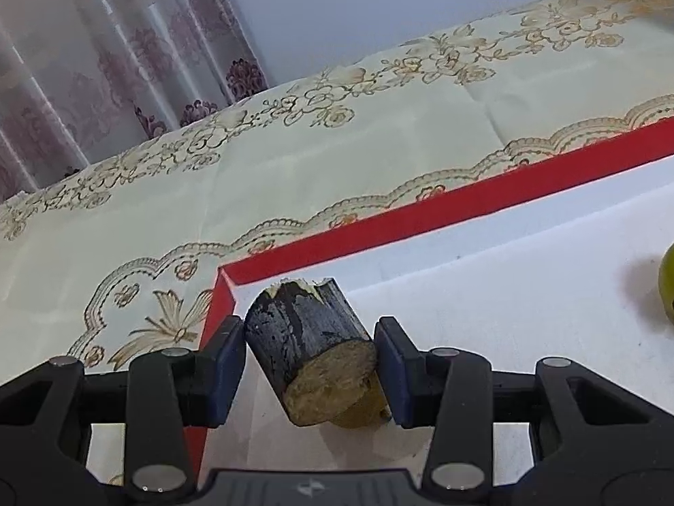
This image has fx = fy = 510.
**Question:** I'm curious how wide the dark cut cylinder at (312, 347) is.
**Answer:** 2.9 cm.

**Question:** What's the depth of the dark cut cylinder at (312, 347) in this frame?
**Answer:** 12.8 cm.

